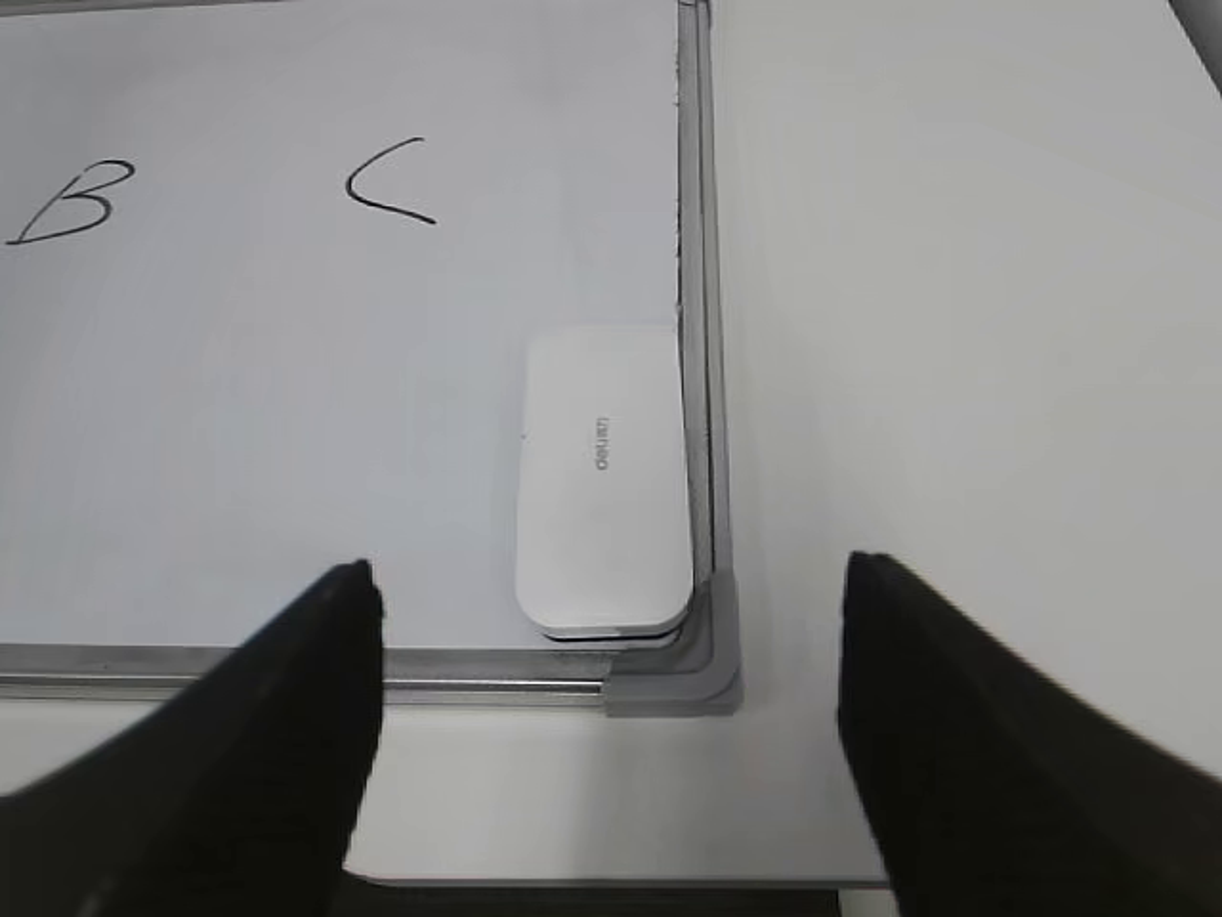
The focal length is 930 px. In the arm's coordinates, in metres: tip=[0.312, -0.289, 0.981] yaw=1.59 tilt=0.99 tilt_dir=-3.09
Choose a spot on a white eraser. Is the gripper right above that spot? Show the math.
White eraser: pixel (604, 524)
Where the gripper would land: (629, 856)
Error right in the picture ≈ -0.006 m
Error up in the picture ≈ 0.106 m
Picture right, in the arm's axes = (cos(yaw), sin(yaw)) = (cos(1.59), sin(1.59)) = (-0.019, 1.000)
Picture up, in the arm's axes = (-sin(yaw), cos(yaw)) = (-1.000, -0.019)
Move = error right × picture right + error up × picture up = -0.006 × (-0.019, 1.000) + 0.106 × (-1.000, -0.019) = (-0.106, -0.008) m
Target = tip + move = (0.312, -0.289) + (-0.106, -0.008) = (0.206, -0.297) m
Length of the move = √((-0.106)² + (-0.008)²) = 0.106 m
Lined up (within 0.02 m)? 0.106 ≥ 0.02, so no
